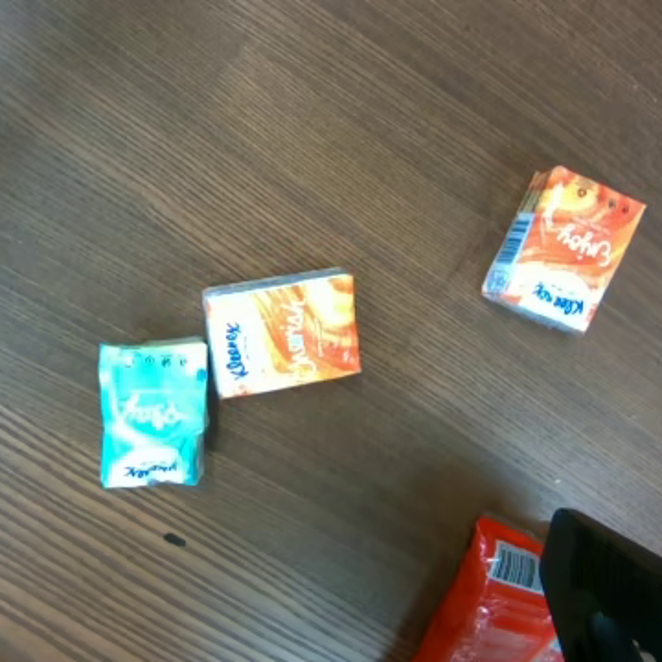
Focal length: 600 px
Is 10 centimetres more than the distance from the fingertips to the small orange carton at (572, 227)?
no
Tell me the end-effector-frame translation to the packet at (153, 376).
4.2 centimetres to the left; 6.7 centimetres down; 16.7 centimetres forward
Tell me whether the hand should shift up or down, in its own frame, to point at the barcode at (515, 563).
down
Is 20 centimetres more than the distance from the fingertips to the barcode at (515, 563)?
no
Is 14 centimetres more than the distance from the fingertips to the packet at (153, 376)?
no
